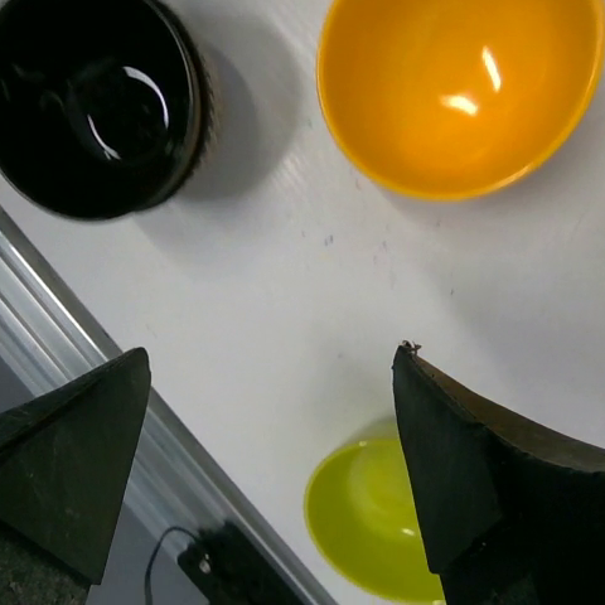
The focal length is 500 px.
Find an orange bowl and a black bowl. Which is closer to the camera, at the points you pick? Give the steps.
Orange bowl: at (448, 95), depth ≈ 23.8 cm
Black bowl: at (92, 95), depth ≈ 27.6 cm
Comparison: 23.8 < 27.6
Answer: orange bowl
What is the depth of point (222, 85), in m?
0.291
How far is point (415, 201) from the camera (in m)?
0.275
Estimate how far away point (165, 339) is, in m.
0.358
